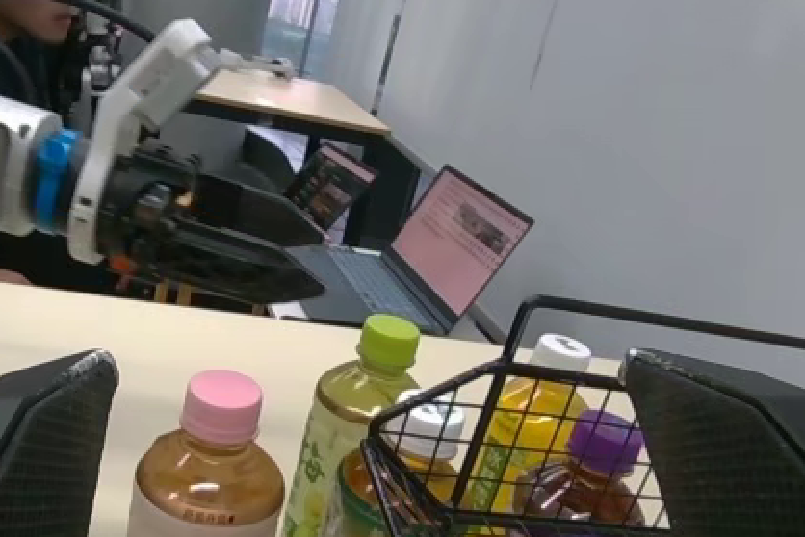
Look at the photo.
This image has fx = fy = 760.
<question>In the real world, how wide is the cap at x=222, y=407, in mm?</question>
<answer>29 mm</answer>
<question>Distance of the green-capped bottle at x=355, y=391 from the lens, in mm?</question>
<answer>383 mm</answer>
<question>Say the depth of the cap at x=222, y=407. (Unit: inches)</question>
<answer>11.2 in</answer>
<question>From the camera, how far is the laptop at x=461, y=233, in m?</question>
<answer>1.223 m</answer>
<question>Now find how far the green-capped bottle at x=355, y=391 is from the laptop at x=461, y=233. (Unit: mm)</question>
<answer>881 mm</answer>
